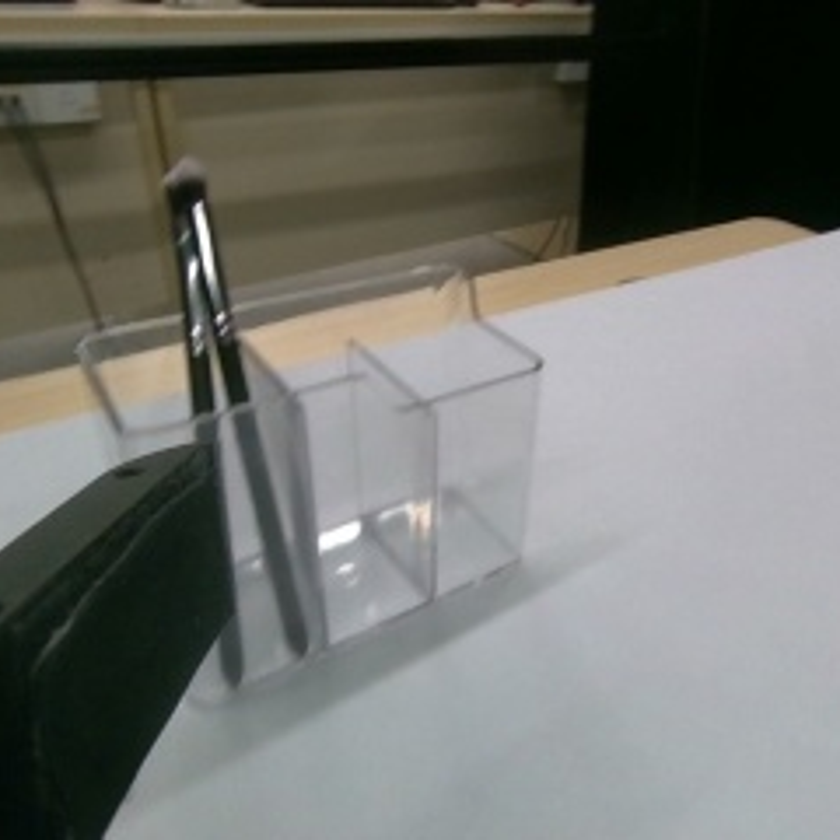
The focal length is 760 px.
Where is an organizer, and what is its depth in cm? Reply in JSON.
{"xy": [379, 428], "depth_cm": 21.7}
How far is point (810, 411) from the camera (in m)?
0.404
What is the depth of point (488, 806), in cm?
21.0
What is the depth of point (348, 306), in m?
0.261
